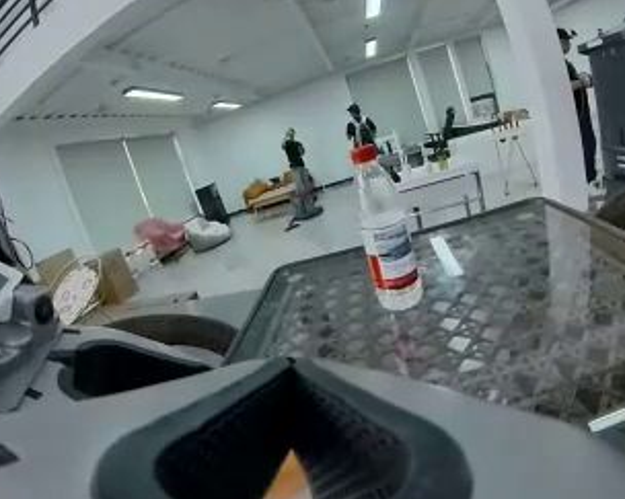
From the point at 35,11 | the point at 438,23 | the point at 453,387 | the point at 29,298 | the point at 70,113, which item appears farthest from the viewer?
the point at 438,23

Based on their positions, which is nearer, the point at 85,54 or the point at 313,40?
the point at 85,54

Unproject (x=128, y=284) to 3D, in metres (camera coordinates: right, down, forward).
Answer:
(-2.263, 0.488, 3.523)

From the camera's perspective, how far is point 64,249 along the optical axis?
10.510 ft

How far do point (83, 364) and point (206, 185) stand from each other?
211.37 inches

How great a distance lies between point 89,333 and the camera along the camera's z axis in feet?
0.626

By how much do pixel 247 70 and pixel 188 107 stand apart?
1.253 m

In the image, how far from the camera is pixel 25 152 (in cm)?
275.4

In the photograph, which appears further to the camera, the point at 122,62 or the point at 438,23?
the point at 438,23

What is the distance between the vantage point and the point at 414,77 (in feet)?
14.685

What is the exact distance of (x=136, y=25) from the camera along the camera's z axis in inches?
79.35

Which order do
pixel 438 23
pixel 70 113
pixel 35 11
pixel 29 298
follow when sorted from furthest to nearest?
pixel 438 23, pixel 70 113, pixel 35 11, pixel 29 298

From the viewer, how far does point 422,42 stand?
431.5 centimetres

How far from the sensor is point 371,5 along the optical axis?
269.2 cm

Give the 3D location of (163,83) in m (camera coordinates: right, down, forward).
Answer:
(-1.927, -2.102, 3.365)

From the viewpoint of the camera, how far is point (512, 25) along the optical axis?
4.513 feet

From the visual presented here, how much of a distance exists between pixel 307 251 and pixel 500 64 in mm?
4778

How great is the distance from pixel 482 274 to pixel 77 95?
4.223 metres

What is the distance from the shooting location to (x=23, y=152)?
2.727 metres

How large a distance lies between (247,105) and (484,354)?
5.162 m

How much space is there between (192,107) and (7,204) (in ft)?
9.801

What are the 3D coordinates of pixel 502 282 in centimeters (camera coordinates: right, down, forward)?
(26.0, 5.1, 39.7)
